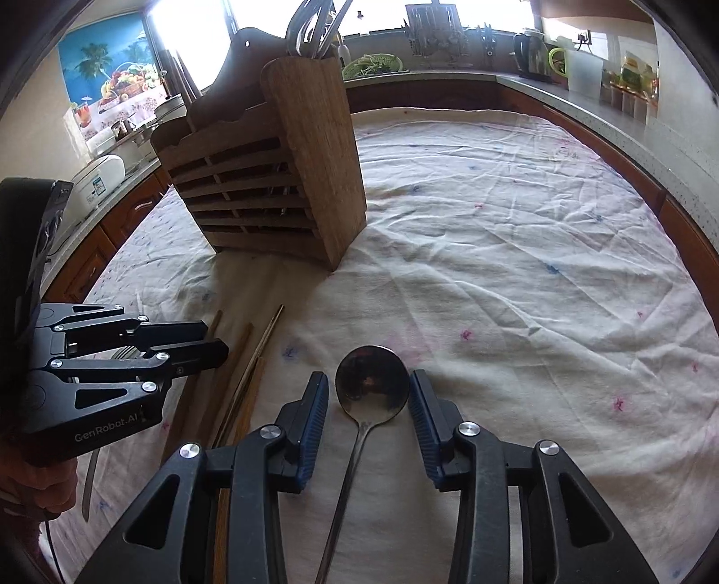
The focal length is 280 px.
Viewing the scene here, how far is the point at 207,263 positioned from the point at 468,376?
23.4cm

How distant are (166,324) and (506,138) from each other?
1.417 feet

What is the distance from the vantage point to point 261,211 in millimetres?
172

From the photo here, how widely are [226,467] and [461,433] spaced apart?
0.07 m

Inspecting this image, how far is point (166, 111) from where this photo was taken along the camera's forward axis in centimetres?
101.0

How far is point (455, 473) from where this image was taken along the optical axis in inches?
2.58

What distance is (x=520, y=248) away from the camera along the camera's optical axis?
0.17 meters

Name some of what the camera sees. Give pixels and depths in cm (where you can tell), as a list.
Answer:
- fork [90,476]
- cloth [517,270]: 15.5 cm
- metal chopstick [268,333]: 15.9 cm
- slatted wooden utensil holder [270,189]: 15.2 cm
- long metal spoon [372,382]: 11.8 cm

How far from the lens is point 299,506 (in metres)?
0.10

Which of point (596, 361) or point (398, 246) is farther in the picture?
point (398, 246)

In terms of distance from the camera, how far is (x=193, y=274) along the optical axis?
0.22 m

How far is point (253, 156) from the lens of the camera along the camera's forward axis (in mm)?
131

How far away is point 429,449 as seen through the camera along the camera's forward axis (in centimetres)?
7.9

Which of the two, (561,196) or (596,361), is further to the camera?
(561,196)

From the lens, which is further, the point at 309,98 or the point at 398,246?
the point at 398,246

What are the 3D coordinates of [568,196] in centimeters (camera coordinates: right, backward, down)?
(19.2, -19.3, -10.6)

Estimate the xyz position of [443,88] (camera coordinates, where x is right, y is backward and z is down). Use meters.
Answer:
(0.303, -0.793, -0.857)

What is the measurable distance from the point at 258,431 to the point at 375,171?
0.893 ft
